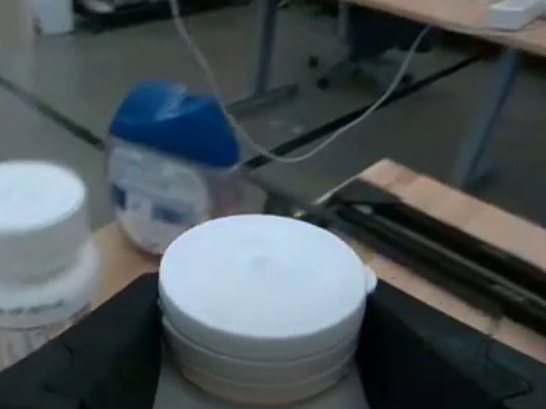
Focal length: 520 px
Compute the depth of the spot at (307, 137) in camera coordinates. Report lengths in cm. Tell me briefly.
Depth: 269.3 centimeters.
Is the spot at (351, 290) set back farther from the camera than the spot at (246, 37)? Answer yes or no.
no
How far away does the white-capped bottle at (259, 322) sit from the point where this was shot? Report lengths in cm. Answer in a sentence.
The depth is 8.4 centimeters.
